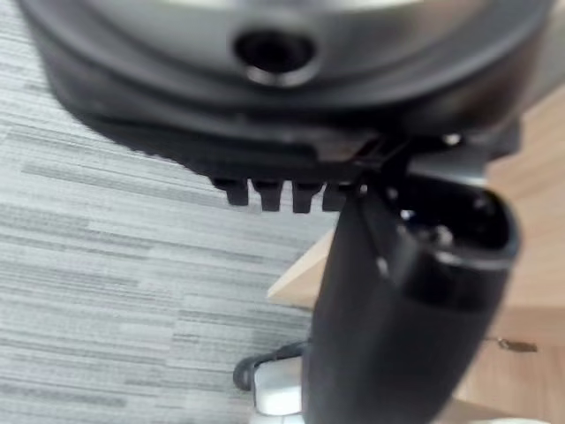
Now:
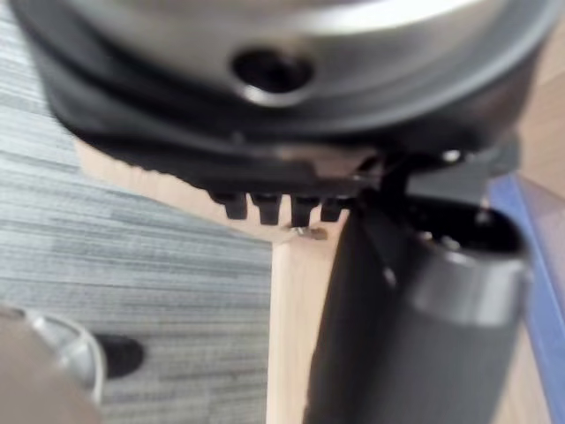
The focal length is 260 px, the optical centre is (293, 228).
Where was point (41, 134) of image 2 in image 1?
[234, 230]
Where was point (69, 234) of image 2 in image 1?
[262, 325]
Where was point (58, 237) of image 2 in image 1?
[255, 328]
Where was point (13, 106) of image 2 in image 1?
[212, 206]
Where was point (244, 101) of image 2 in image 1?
moved
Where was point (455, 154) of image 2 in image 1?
moved
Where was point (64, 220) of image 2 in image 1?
[257, 311]
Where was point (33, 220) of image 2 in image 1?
[236, 313]
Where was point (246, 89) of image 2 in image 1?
moved
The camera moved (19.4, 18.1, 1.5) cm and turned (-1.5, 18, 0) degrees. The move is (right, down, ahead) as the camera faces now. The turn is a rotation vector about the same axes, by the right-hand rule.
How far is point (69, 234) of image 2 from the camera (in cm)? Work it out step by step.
Same point in image 1: (262, 325)
Lens distortion: small
Corrected for the turn = (262, 325) rotated by (1.5, -18, 0) degrees = (174, 326)
Disparity in x = 174 - 69 = 105 px
Pixels from centre = 174 - 293 = -119 px
Depth = (focal length × move right - pixels from centre × move ahead) / disparity = (260 × 19.4 - (-119) × 1.5) / 105 = (5044 - (-178.5)) / 105 = 5222.5 / 105 = 49.7 cm
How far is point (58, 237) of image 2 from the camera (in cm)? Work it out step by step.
Same point in image 1: (255, 328)
Lens distortion: small
Corrected for the turn = (255, 328) rotated by (1.5, -18, 0) degrees = (165, 330)
Disparity in x = 165 - 58 = 107 px
Pixels from centre = 165 - 293 = -128 px
Depth = (focal length × move right - pixels from centre × move ahead) / disparity = (260 × 19.4 - (-128) × 1.5) / 107 = (5044 - (-192)) / 107 = 5236 / 107 = 48.9 cm
